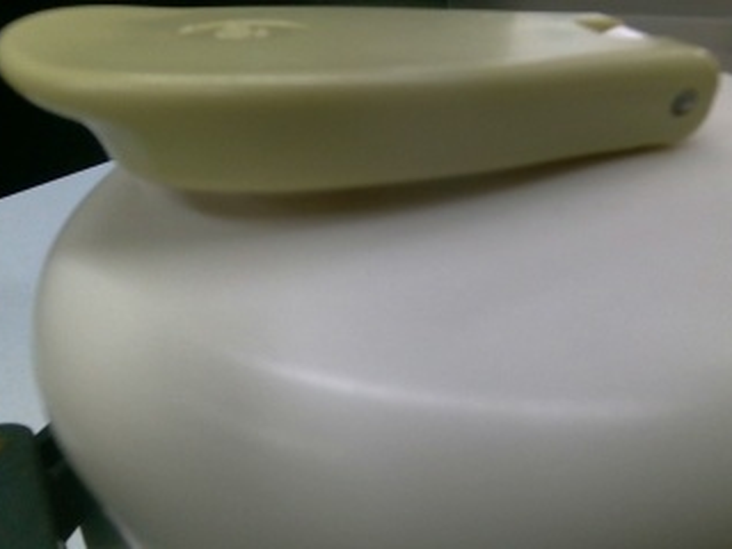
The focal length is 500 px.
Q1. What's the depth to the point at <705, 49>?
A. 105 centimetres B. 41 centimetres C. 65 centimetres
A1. A. 105 centimetres

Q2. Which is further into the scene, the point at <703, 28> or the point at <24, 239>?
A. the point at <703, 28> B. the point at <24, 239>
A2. A. the point at <703, 28>

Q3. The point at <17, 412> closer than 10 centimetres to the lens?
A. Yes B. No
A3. B. No

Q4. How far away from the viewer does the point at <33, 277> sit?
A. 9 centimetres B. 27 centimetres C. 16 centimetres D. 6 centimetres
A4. B. 27 centimetres

